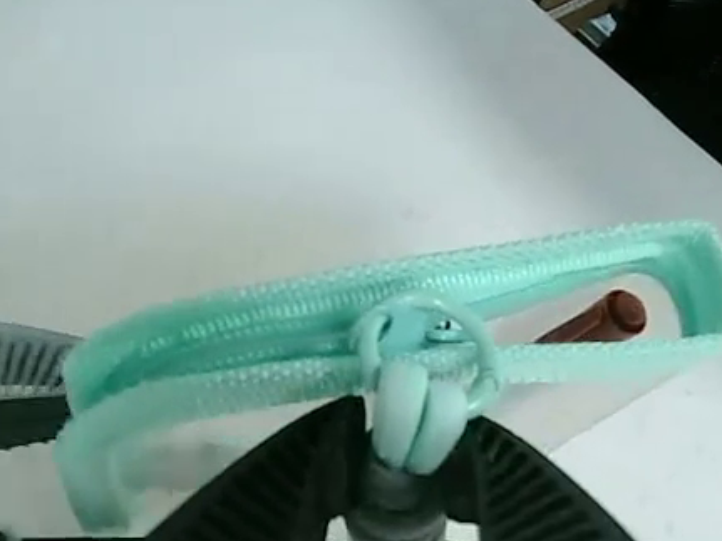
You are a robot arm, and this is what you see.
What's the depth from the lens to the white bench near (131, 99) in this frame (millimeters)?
415 mm
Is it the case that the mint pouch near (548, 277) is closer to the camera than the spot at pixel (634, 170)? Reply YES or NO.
YES
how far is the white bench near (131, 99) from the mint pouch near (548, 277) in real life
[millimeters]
332 mm
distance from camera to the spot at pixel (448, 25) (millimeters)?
483 mm
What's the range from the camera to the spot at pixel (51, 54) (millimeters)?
421 mm
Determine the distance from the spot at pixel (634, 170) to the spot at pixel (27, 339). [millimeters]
366 mm
